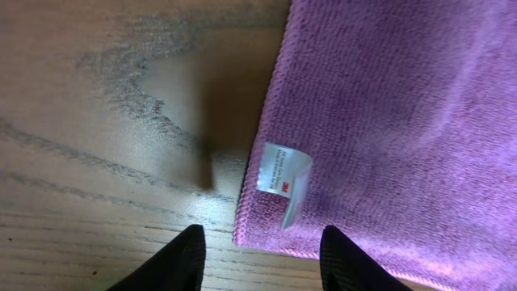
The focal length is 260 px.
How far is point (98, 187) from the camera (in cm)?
10.8
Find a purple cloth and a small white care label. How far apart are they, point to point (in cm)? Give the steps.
Purple cloth: pixel (392, 98), depth ≈ 10.3 cm
Small white care label: pixel (286, 164), depth ≈ 10.6 cm
Offset in the image plane ≈ 4.9 cm
Depth offset = 10.6 − 10.3 = 0.3 cm
Straight-line distance = √(offset in the image plane² + depth offset²) = √(4.9² + 0.3²) = 4.9 cm
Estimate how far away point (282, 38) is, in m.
0.096
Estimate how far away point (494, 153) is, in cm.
12.1
